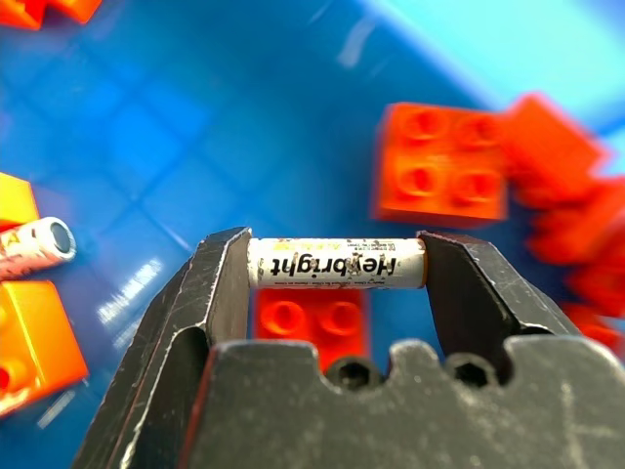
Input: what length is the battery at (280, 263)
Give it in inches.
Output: It's about 1.9 in long.
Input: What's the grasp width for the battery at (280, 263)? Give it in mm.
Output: I'd estimate 13 mm.
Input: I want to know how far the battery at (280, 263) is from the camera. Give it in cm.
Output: That's 10.4 cm.
